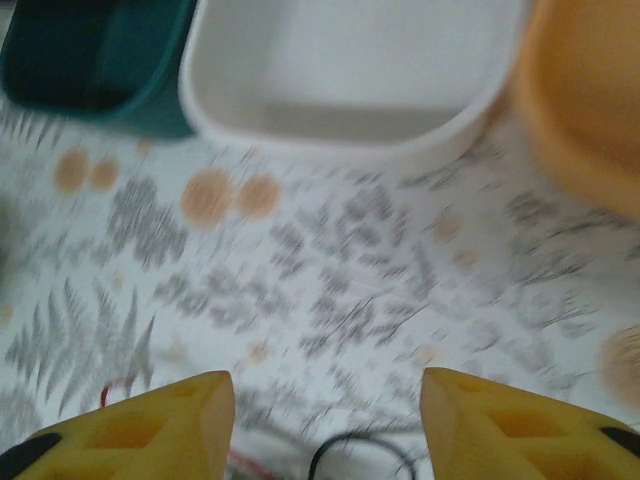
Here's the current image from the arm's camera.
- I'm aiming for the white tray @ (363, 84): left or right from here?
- Right
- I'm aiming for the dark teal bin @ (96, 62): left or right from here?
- Left
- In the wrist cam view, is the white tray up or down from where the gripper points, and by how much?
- Up 5.7 centimetres
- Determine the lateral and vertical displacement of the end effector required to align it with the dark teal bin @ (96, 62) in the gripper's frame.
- Left 18.9 centimetres, up 6.9 centimetres
